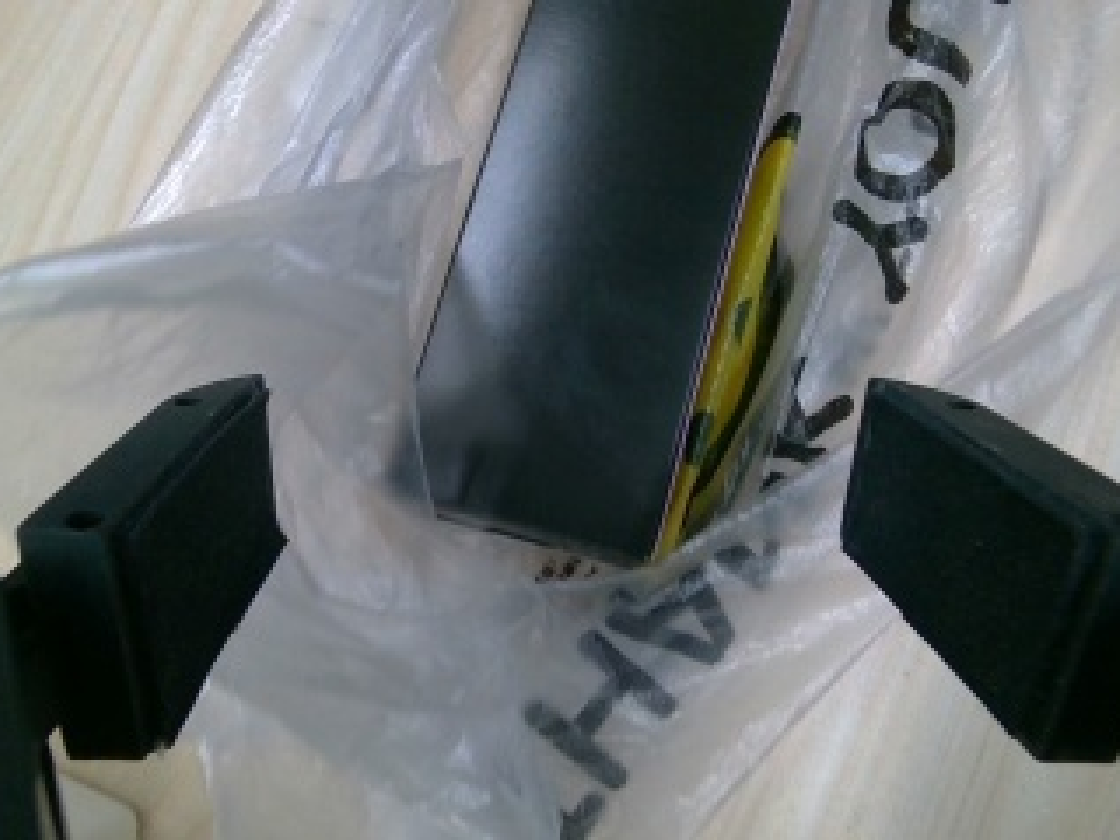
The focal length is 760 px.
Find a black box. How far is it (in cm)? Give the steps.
Position in the image: (607, 264)
Endpoints: (466, 220), (719, 287)
Apparent size = sqrt((719 - 466)^2 + (287 - 220)^2) = 262 px
Real size ≈ 5.3 cm
Distance = focal length * real size / apparent size = 760 * 5.3 / 262 = 15.4 cm
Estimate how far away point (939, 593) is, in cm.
8.6
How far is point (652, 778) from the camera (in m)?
0.181
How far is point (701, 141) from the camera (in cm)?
15.4
